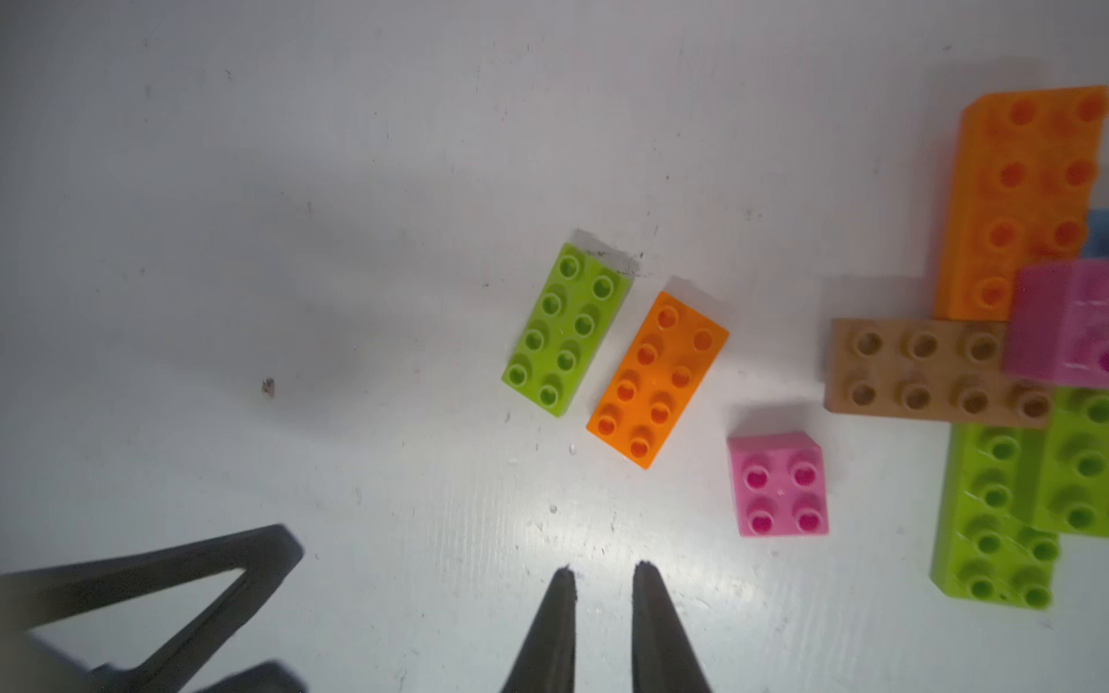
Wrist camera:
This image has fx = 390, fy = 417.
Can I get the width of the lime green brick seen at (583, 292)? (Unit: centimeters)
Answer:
My estimate is 3.1 cm.
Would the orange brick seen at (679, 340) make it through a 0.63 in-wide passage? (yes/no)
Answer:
no
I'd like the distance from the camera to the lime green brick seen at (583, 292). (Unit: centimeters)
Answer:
16.0 cm from the camera.
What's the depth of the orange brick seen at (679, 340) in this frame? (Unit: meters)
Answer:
0.153 m.
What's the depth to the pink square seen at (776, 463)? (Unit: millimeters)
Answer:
Depth: 142 mm.
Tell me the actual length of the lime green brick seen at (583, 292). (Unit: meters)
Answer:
It's about 0.063 m long.
